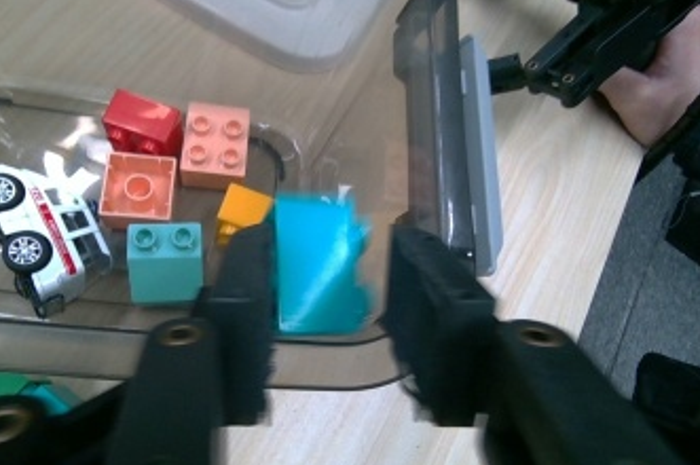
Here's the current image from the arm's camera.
[INFO] estimated width of the toy car (mm): 38
[INFO] the teal plastic building brick located at (166,267) grip opening (mm): 31
[INFO] approx. length of the toy car (mm): 57
[INFO] Euclidean the teal plastic building brick located at (166,267)–the toy car located at (56,254) (mm): 44
